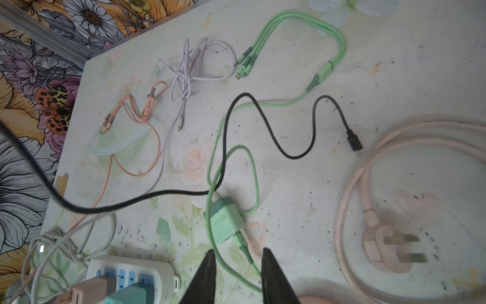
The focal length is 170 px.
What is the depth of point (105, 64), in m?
0.512
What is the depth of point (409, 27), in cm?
19.5
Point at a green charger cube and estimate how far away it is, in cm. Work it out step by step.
Location: (226, 221)
Opposite edges: (215, 202), (231, 235)
Span in pixels = √((231 - 215)² + (235 - 202)²) = 37 px
Real span ≈ 4.6 cm
Distance = focal length · real span / span in pixels = 170 · 4.6 / 37 = 21.1 cm
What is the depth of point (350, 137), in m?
0.192
